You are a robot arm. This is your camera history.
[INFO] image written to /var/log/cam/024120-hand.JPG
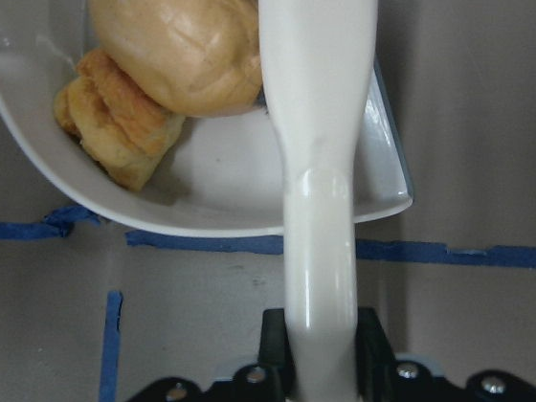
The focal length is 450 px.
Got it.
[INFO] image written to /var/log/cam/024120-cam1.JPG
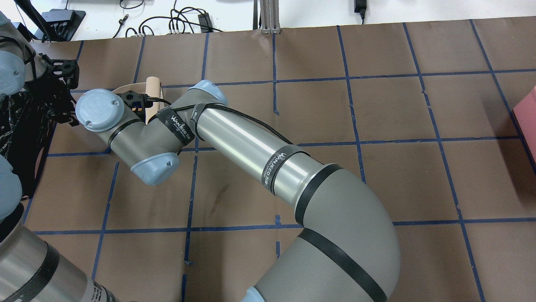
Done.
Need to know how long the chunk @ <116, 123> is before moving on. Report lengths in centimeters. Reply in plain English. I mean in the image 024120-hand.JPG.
Judging from the image, the chunk @ <116, 123> is about 5.7 cm long.
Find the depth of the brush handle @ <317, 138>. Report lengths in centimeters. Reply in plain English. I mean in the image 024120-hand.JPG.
The depth at the brush handle @ <317, 138> is 14.5 cm.
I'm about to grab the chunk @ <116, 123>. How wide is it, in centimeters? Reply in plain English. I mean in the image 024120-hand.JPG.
The span of the chunk @ <116, 123> from edge to edge is 4.0 cm.
